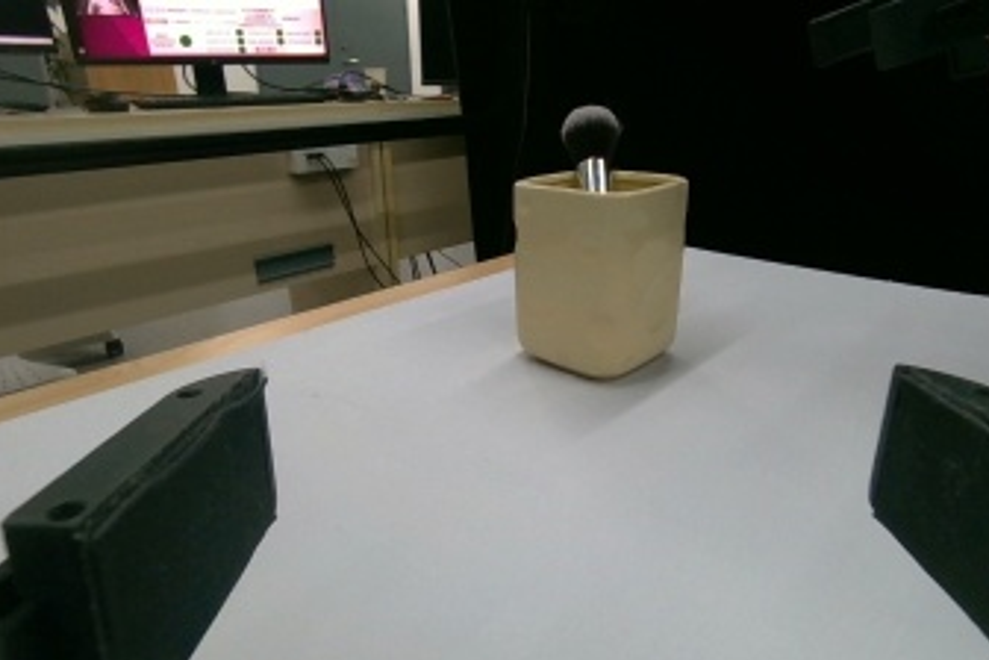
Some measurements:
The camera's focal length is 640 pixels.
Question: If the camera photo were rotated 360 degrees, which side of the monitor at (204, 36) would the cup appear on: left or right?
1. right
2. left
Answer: 1.

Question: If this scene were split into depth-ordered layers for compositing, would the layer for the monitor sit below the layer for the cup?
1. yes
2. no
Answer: 1.

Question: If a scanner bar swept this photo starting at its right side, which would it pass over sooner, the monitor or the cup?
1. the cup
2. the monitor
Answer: 1.

